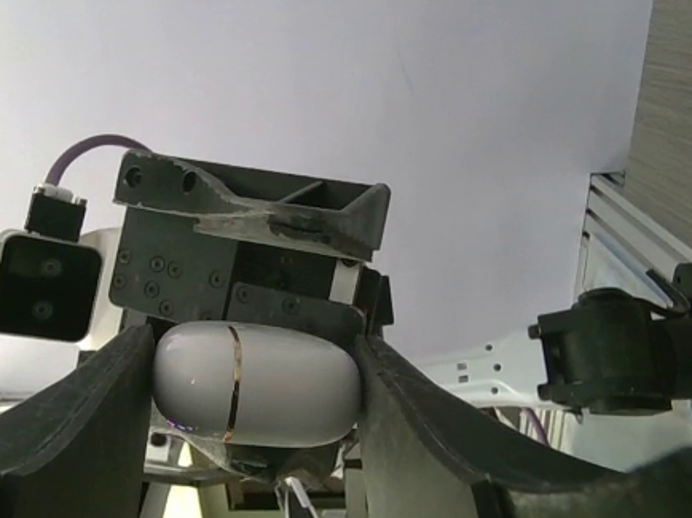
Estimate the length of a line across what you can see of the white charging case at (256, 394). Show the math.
Real size: about 2.7 cm
Edges: (256, 325), (256, 447)
Size in pixels = 447 - 325 = 122 px
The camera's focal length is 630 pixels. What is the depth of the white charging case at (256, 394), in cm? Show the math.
Distance = focal length * real size / size in pixels = 630 * 2.7 / 122 = 13.9 cm
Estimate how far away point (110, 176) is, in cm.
75.1
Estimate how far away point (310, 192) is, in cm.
20.3
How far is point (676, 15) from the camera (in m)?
0.538
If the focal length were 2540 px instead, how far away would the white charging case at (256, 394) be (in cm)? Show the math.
Distance = focal length * real size / size in pixels = 2540 * 2.7 / 122 = 56.2 cm
